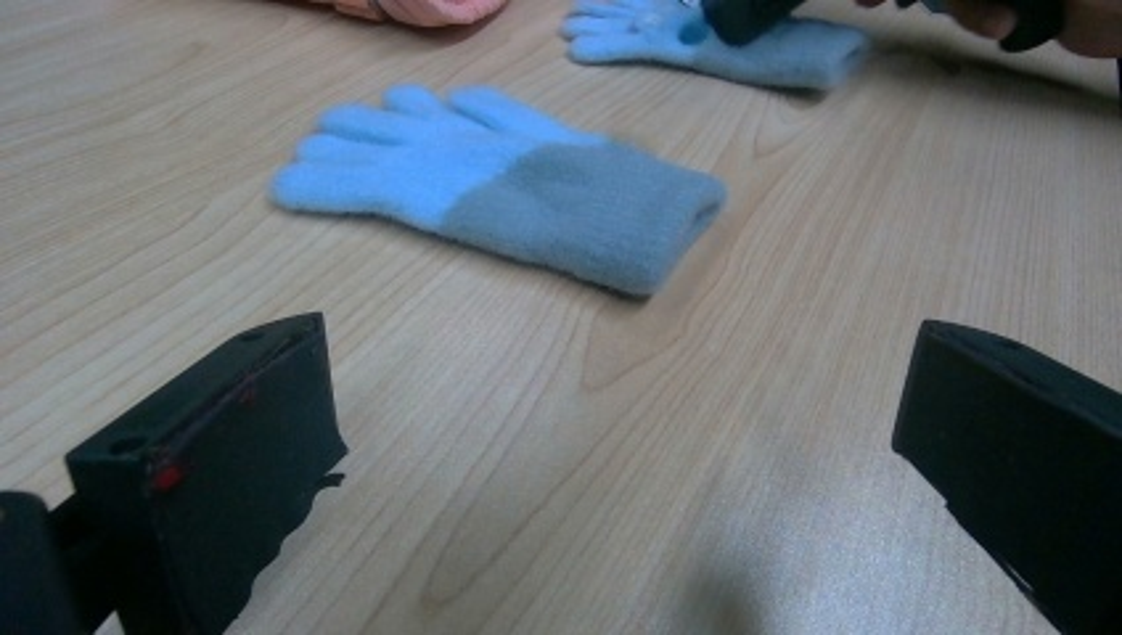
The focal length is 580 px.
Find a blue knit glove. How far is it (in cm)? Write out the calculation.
Location: (461, 165)
Edge pixels: (319, 131), (704, 228)
Apparent size = √((704 − 319)² + (228 − 131)²) = 397 px
True size ≈ 13.3 cm
Distance = focal length × true size / apparent size = 580 × 13.3 / 397 = 19.4 cm
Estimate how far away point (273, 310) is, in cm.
15.1
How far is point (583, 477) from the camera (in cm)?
12.7
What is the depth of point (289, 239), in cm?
16.9
